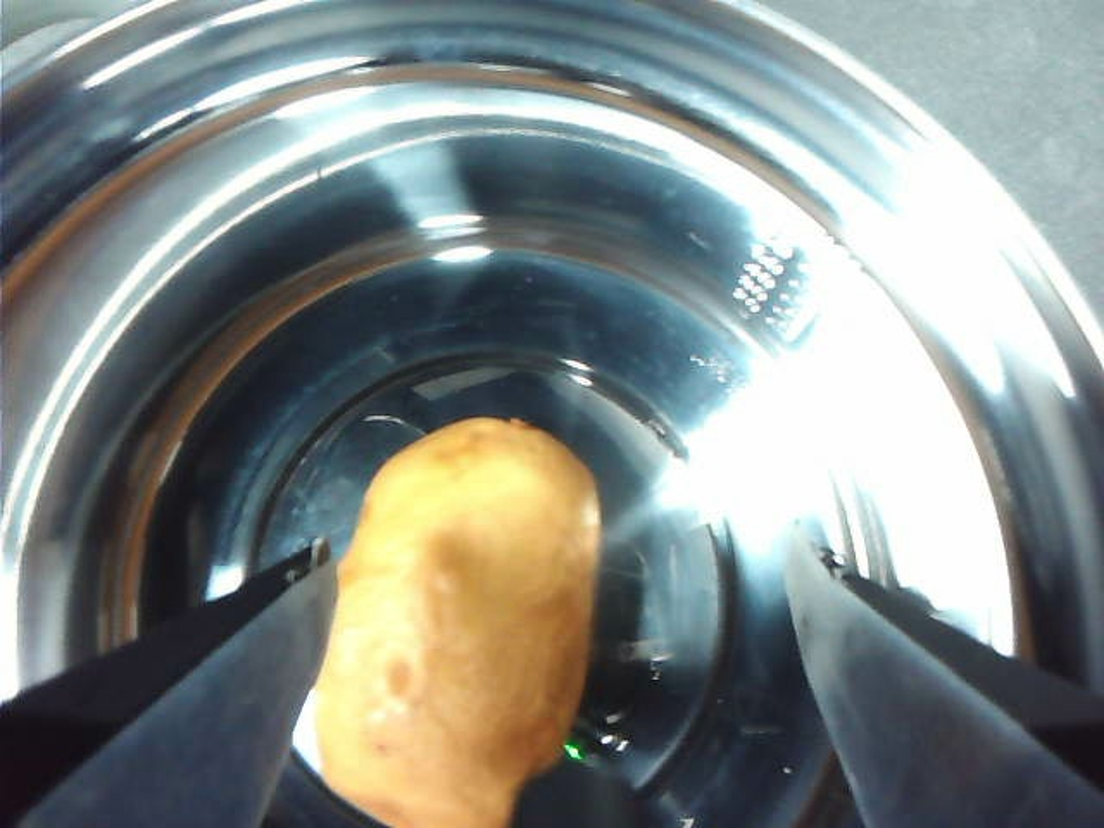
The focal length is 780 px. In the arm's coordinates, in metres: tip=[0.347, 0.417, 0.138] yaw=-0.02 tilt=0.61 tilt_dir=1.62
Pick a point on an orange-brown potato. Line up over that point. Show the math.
Orange-brown potato: at (457, 623)
Going straight down, the gripper lands at: (568, 565)
Offset right in the image ≈ -0.020 m
Offset up in the image ≈ -0.011 m
Image right, in the arm's axes = (cos(yaw), sin(yaw)) = (cos(-0.02), sin(-0.02)) = (1.000, -0.020)
Image up, in the arm's axes = (-sin(yaw), cos(yaw)) = (0.020, 1.000)
Move = offset right * image right + offset up * image up = -0.020 * (1.000, -0.020) + (-0.011) * (0.020, 1.000) = (-0.020, -0.011) m
New position = tip + move = (0.347, 0.417) + (-0.020, -0.011) = (0.327, 0.406) m
Distance to move = sqrt((-0.020)^2 + (-0.011)^2) = 0.023 m
Lined up already (within 0.02 m)? 0.023 >= 0.02, so no
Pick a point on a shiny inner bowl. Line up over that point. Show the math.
Shiny inner bowl: at (520, 207)
Going straight down, the gripper lands at: (568, 565)
Offset right in the image ≈ -0.014 m
Offset up in the image ≈ 0.087 m
Image right, in the arm's axes = (cos(yaw), sin(yaw)) = (cos(-0.02), sin(-0.02)) = (1.000, -0.020)
Image up, in the arm's axes = (-sin(yaw), cos(yaw)) = (0.020, 1.000)
Move = offset right * image right + offset up * image up = -0.014 * (1.000, -0.020) + 0.087 * (0.020, 1.000) = (-0.012, 0.087) m
New position = tip + move = (0.347, 0.417) + (-0.012, 0.087) = (0.335, 0.504) m
Distance to move = sqrt((-0.012)^2 + 0.087^2) = 0.088 m
Lined up already (within 0.02 m)? 0.088 >= 0.02, so no
